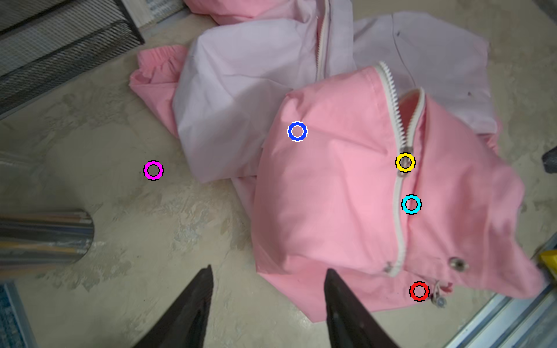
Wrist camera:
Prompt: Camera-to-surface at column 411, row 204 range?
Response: It's about 172 millimeters away.

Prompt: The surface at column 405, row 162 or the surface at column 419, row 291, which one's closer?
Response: The surface at column 405, row 162, by the look of it.

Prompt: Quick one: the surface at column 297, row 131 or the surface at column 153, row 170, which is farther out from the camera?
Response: The surface at column 153, row 170, by depth.

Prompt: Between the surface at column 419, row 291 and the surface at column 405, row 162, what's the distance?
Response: Looks like 224 millimeters.

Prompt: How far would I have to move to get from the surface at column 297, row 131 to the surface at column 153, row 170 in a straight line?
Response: That's roughly 282 millimeters.

